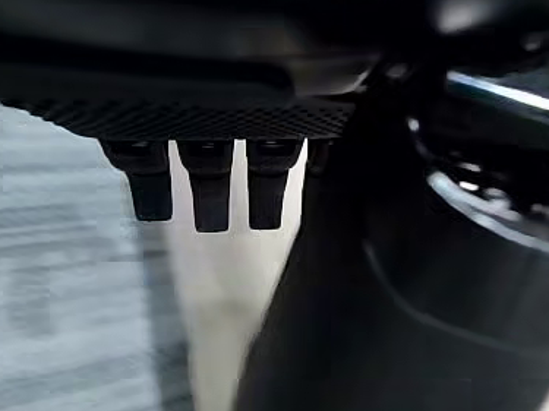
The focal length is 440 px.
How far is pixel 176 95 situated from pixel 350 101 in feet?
0.086

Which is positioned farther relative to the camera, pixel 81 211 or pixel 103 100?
pixel 81 211

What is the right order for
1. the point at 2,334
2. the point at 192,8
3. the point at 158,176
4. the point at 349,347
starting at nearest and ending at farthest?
1. the point at 192,8
2. the point at 349,347
3. the point at 158,176
4. the point at 2,334

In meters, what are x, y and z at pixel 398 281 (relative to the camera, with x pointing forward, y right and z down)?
(0.063, 0.017, 0.010)

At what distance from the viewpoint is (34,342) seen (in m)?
0.617

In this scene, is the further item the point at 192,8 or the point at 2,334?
the point at 2,334

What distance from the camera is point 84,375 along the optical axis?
62.4 centimetres

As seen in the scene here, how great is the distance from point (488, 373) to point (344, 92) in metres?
0.045

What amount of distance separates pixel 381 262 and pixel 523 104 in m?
0.028

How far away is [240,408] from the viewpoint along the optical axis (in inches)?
3.69

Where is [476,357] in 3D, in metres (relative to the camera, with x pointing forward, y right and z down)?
(0.064, 0.028, 0.021)

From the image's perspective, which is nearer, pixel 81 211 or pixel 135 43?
pixel 135 43

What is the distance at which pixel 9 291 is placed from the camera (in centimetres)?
62.7

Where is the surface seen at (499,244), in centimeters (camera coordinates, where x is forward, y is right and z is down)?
(5.5, 2.7, 0.5)

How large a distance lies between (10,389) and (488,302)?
27.35 inches

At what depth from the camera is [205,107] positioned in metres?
0.070

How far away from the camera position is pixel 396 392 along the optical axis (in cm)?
7.1

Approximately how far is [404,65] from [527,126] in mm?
19

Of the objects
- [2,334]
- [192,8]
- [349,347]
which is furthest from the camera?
[2,334]

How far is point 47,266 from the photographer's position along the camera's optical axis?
651 millimetres

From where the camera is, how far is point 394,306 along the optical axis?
6.4cm

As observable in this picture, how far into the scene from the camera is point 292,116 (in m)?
0.076

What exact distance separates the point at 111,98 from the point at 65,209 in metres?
0.686
